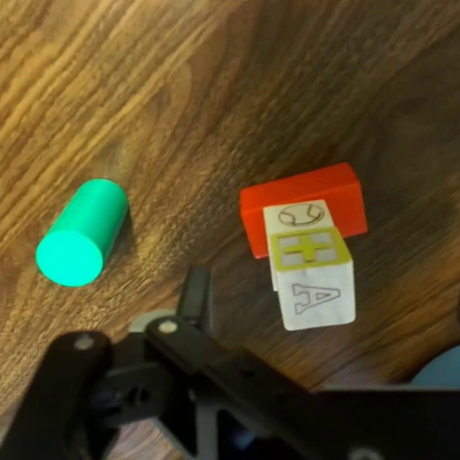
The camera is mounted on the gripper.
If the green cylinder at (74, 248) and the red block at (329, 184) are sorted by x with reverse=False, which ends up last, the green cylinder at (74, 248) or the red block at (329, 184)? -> The red block
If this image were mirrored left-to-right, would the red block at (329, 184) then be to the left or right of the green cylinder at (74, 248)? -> Left
